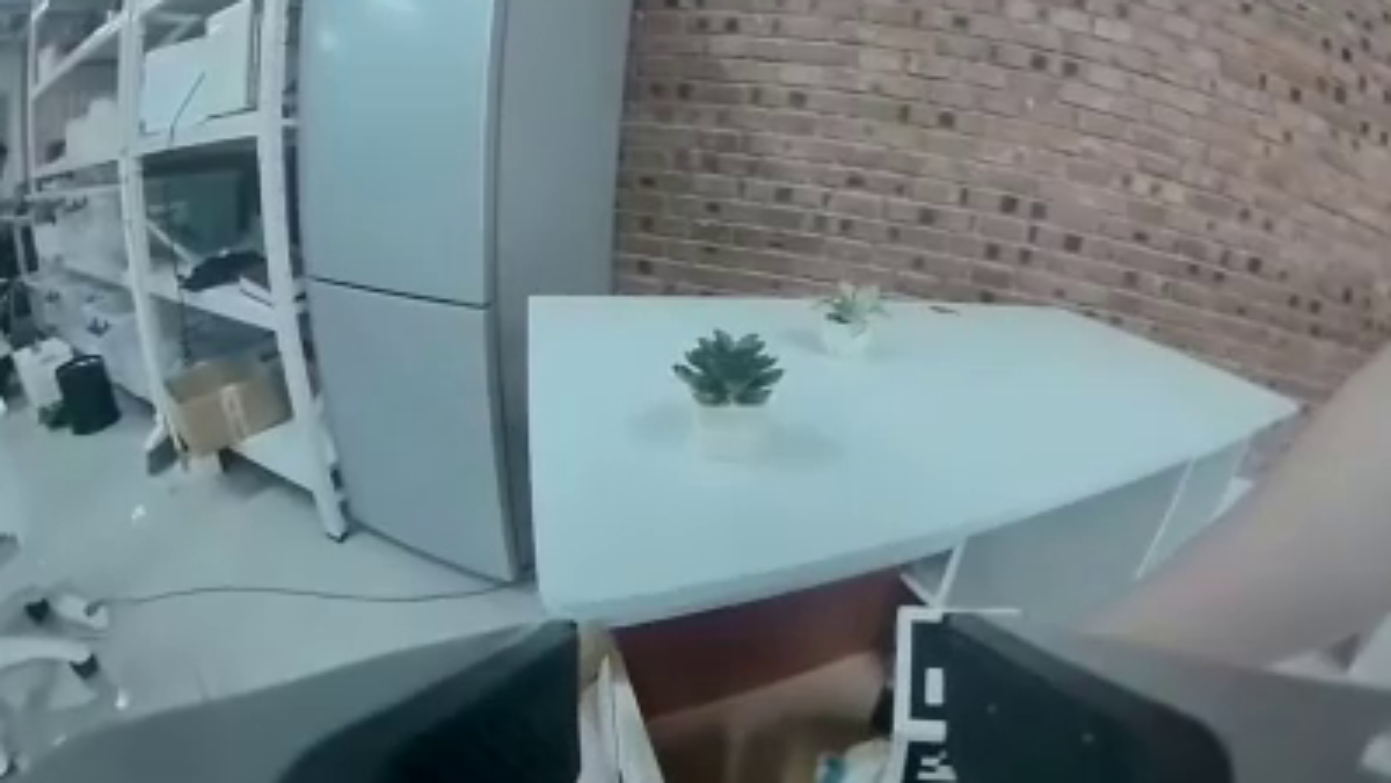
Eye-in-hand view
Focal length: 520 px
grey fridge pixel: (460,186)
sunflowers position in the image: not in this picture
